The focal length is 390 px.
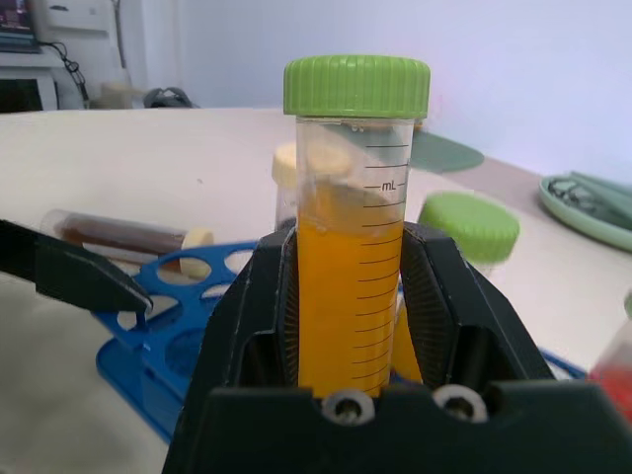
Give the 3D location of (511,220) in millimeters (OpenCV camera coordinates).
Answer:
(71, -6, 138)

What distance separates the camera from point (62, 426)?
0.164 m

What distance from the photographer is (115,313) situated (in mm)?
163

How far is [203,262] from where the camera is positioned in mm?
219

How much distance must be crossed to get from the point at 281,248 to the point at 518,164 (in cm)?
64.4

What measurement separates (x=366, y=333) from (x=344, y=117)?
2.12 inches

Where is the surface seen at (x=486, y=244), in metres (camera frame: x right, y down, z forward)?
(0.058, 0.003, 0.128)

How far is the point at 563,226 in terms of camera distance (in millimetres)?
444

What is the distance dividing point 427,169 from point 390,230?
1.653ft

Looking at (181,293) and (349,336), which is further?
(181,293)

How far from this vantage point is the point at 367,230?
0.090 metres

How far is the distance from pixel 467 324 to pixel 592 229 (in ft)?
1.436

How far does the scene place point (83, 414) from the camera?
0.169m

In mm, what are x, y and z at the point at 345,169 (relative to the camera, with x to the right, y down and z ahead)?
(7, -15, 86)

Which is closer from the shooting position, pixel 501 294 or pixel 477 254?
pixel 501 294

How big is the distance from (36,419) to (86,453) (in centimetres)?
3.1

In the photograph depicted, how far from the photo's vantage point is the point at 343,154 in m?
0.085

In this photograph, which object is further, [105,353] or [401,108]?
[105,353]

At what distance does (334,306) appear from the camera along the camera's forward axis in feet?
0.321

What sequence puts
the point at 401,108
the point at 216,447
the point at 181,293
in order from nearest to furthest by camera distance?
the point at 216,447, the point at 401,108, the point at 181,293

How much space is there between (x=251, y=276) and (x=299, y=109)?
3.7cm

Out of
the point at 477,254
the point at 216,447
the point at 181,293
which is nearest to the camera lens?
the point at 216,447

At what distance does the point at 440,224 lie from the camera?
129 mm
